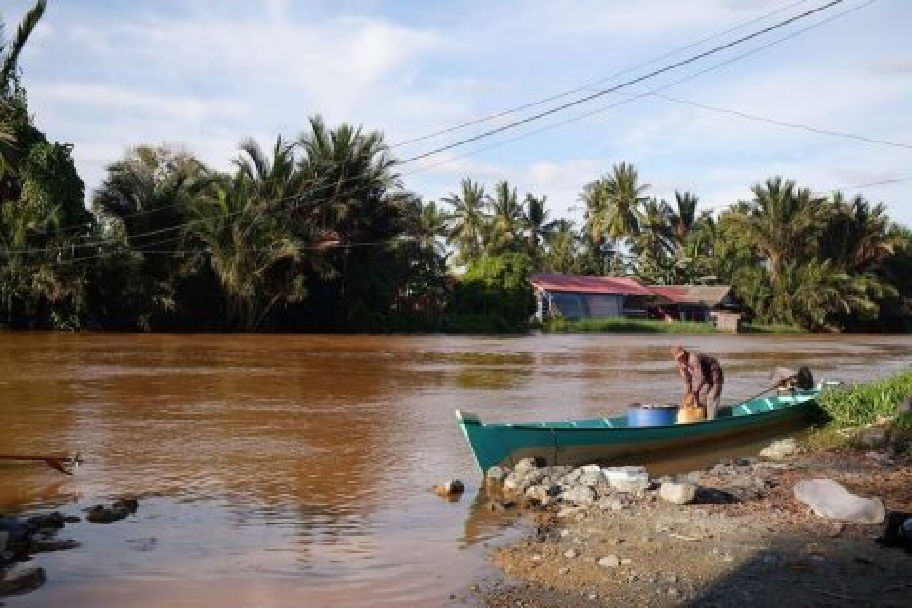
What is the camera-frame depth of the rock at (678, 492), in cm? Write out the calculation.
Edge pixels: (657, 491), (697, 493)
True size across the line of sight ≈ 36.1 cm
Apparent size = √((697 − 657)² + (493 − 491)²) = 40 px
Focal length ≈ 860 px
Depth = focal length × true size ÷ apparent size = 860 × 36.1 ÷ 40 = 776.1 cm
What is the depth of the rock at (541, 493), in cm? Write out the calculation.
Edge pixels: (524, 492), (557, 492)
True size across the line of sight ≈ 31.6 cm
Apparent size = 557 − 524 = 33 px
Depth = focal length × true size ÷ apparent size = 860 × 31.6 ÷ 33 = 823.5 cm
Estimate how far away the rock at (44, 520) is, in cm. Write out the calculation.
Edge pixels: (28, 524), (67, 518)
True size across the line of sight ≈ 33.1 cm
Apparent size = √((67 − 28)² + (524 − 518)²) = 39 px
Depth = focal length × true size ÷ apparent size = 860 × 33.1 ÷ 39 = 729.9 cm
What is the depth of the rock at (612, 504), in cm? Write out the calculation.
Edge pixels: (596, 504), (625, 504)
True size across the line of sight ≈ 25.8 cm
Apparent size = 625 − 596 = 29 px
Depth = focal length × true size ÷ apparent size = 860 × 25.8 ÷ 29 = 765.1 cm
